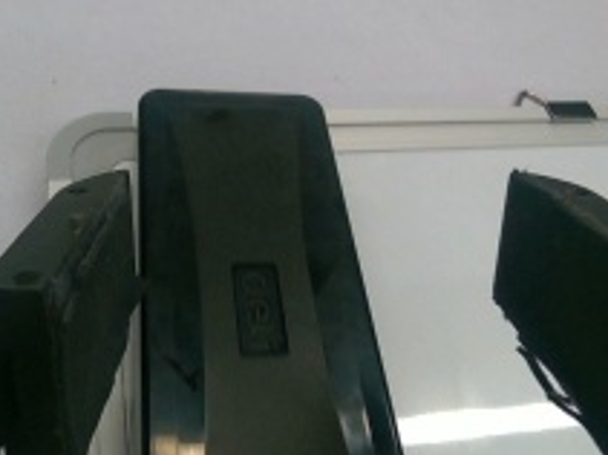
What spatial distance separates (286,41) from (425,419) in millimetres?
148

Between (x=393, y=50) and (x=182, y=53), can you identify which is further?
(x=393, y=50)

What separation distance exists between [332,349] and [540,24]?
214mm

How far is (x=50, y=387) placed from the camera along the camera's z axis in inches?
2.69

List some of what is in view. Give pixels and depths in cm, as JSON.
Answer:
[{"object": "black eraser", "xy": [263, 338], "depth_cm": 12.9}]

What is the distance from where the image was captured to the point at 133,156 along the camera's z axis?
0.179 meters

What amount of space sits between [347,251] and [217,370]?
0.136 feet

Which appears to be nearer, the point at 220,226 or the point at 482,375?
the point at 220,226

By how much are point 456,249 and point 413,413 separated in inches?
2.12

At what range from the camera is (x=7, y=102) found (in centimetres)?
19.3

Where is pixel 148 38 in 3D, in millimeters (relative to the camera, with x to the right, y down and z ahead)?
(-57, -69, 224)

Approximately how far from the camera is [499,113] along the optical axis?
0.726 feet

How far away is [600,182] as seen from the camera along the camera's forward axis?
0.720ft

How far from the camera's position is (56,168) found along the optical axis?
0.169m

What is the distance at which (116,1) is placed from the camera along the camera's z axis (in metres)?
0.232

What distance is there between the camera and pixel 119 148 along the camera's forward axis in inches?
7.03

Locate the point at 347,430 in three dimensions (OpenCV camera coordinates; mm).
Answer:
(8, 39, 122)
